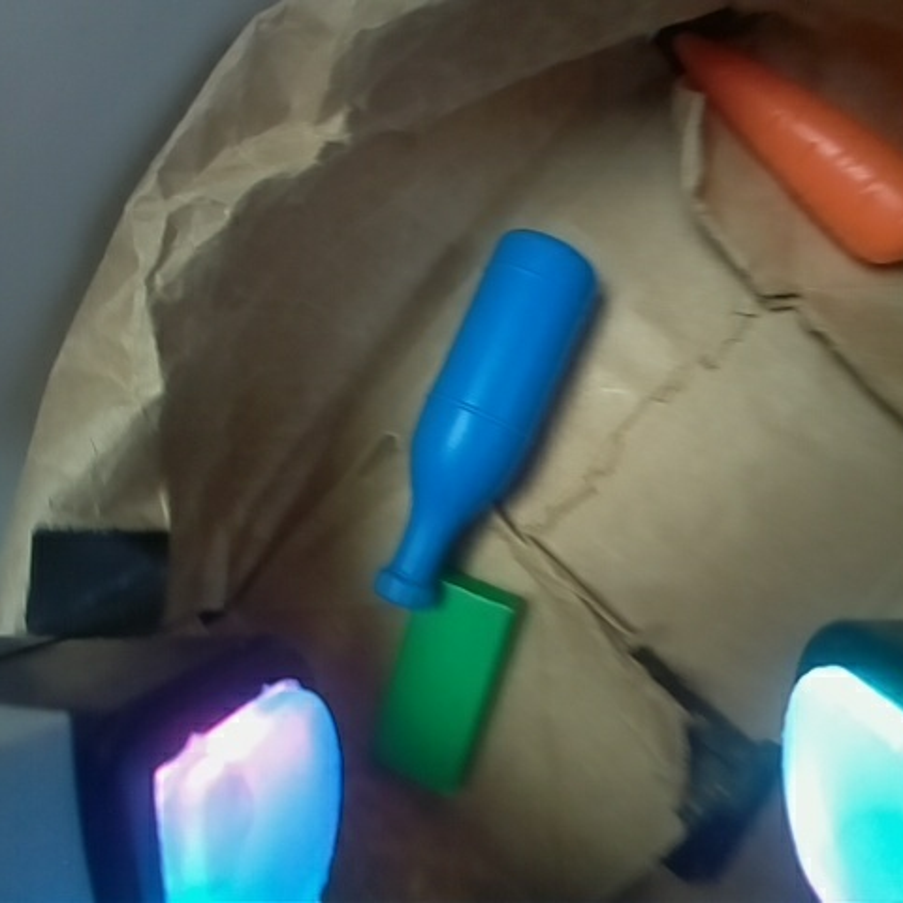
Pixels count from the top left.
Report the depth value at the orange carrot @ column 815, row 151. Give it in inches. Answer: 6.9 in
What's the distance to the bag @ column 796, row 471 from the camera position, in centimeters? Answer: 18.9 cm
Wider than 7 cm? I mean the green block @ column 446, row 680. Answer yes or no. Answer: no
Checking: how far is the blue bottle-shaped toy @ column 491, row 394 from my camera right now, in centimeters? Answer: 17.3 cm
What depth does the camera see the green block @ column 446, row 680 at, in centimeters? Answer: 18.5 cm
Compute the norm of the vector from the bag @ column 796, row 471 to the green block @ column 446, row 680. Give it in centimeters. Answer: 12.4 cm
